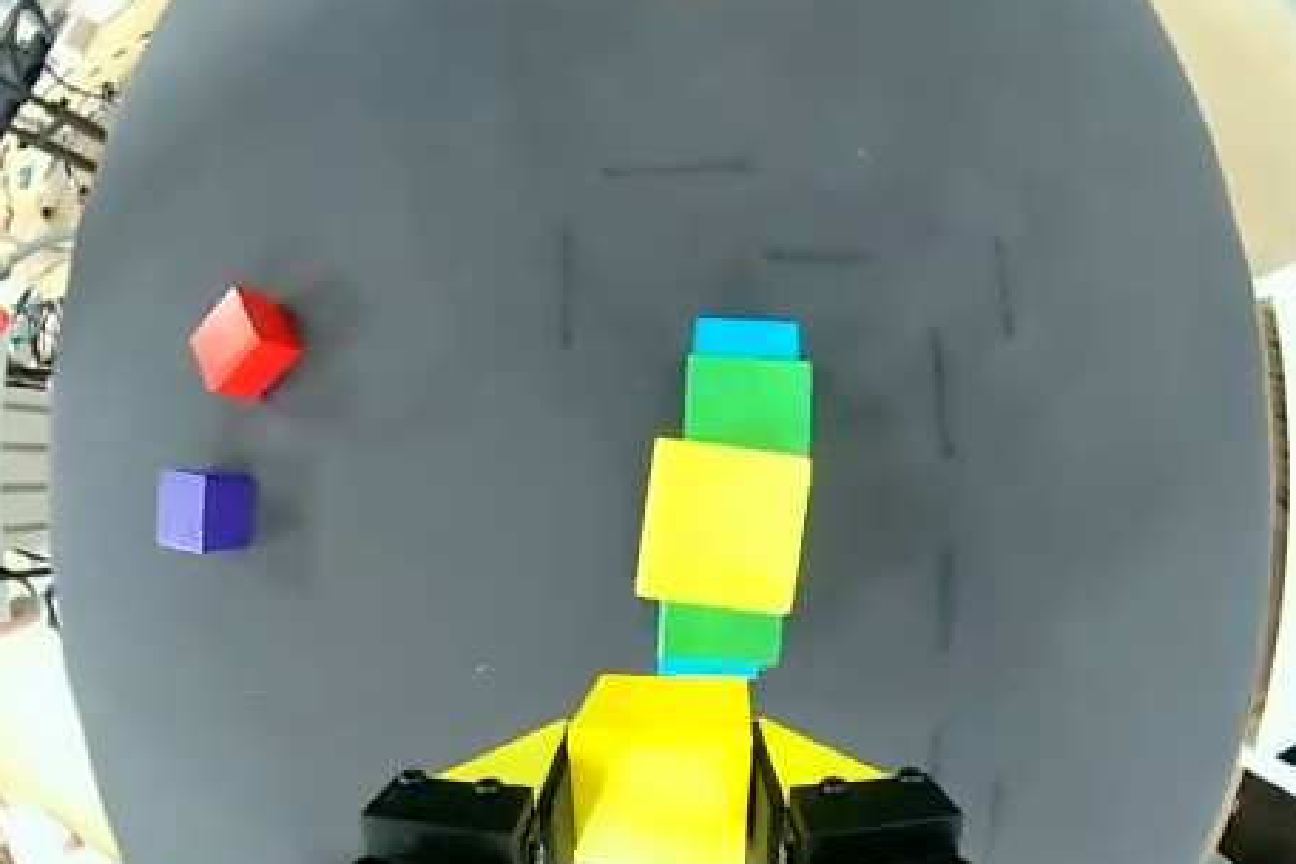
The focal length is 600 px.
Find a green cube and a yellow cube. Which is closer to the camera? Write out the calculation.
Green cube: at (743, 402), depth: about 13.9 cm
Yellow cube: at (726, 504), depth: about 11.0 cm
Comparison: 11.0 < 13.9
Closer: yellow cube
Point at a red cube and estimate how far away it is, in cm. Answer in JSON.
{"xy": [245, 345], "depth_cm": 16.7}
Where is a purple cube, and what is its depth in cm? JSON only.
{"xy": [206, 504], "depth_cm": 17.0}
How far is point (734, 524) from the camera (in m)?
0.110
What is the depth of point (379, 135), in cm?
19.2
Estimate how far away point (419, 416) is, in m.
0.198
